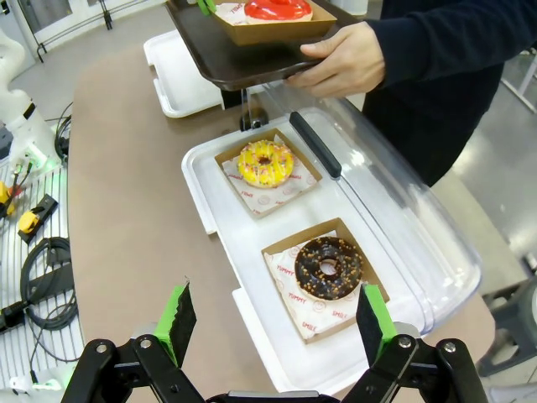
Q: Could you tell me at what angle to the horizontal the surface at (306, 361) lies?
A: ~2 degrees.
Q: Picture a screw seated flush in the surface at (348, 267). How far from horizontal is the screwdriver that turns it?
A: ~85 degrees.
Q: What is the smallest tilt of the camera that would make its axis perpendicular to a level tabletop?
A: ~33 degrees.
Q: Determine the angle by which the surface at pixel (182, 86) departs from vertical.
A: ~89 degrees.
